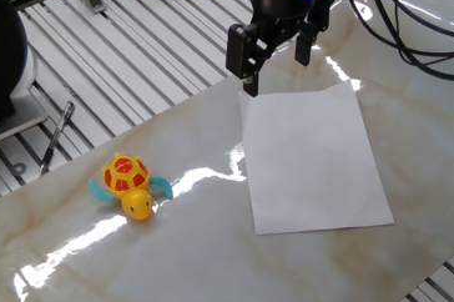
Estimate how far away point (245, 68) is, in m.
0.673
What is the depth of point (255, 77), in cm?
70.1
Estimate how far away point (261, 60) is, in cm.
68.6
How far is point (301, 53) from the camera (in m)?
0.757
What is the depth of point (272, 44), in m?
0.673
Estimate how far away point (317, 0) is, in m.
0.702
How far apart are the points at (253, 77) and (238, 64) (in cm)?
4.0
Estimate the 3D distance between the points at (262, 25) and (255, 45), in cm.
3.5
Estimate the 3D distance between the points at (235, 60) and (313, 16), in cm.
13.2
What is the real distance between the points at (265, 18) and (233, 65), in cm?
6.6
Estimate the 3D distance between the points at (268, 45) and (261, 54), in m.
0.014
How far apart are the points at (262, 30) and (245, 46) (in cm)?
2.9
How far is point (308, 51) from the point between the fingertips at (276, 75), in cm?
5.1
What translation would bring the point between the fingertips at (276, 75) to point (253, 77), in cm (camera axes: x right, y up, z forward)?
-2.8, -1.3, -4.8
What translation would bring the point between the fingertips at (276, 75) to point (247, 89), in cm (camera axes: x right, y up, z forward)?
-3.6, -2.4, -3.8
